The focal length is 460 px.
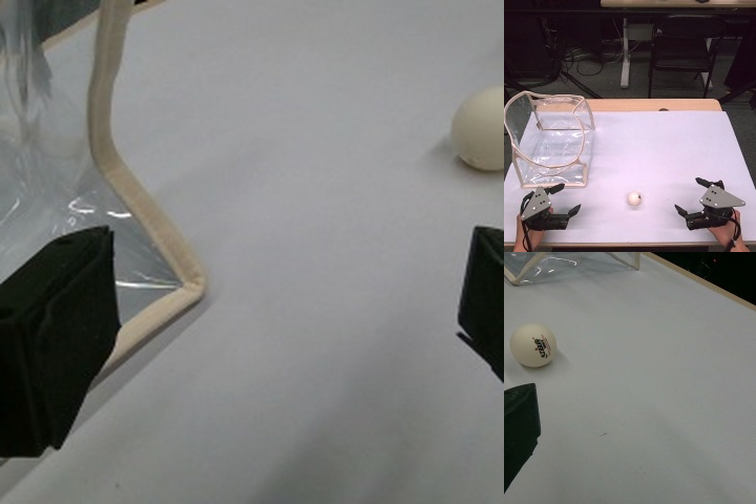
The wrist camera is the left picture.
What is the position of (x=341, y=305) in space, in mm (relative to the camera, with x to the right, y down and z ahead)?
(35, 21, 180)

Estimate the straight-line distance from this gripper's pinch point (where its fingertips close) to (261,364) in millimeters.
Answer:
66

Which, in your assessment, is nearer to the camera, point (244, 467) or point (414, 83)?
point (244, 467)

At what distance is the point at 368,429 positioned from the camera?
0.144 meters

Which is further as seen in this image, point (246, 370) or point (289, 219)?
point (289, 219)

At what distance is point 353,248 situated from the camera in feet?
0.662

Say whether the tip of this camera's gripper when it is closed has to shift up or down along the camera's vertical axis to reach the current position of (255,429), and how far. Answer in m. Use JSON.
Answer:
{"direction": "down", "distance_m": 0.056}

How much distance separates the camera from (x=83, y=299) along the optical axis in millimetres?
83

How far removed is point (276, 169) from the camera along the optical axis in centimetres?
25.0

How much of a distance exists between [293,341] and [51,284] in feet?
0.361

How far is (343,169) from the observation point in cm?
24.5

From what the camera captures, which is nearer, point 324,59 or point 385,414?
point 385,414

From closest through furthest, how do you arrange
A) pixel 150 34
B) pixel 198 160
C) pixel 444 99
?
pixel 198 160
pixel 444 99
pixel 150 34

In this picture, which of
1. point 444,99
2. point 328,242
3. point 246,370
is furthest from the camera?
point 444,99

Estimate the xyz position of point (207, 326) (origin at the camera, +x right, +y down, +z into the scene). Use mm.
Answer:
(-18, 29, 179)

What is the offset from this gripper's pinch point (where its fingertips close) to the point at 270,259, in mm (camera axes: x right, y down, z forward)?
(-4, 1, 90)

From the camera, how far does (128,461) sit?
0.144 m

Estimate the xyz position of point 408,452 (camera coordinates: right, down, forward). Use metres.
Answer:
(0.048, 0.061, 0.138)

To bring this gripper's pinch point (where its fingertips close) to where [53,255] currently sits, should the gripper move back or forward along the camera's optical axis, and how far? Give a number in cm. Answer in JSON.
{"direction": "back", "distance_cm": 2.5}

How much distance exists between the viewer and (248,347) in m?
0.170

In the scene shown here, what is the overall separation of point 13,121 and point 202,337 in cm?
23.8

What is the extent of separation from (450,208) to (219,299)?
118 millimetres

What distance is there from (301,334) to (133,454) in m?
0.071

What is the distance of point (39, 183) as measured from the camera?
259 mm

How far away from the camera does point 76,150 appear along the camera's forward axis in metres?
0.282

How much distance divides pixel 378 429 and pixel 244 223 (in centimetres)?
11.2

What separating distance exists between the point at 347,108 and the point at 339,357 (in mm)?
185
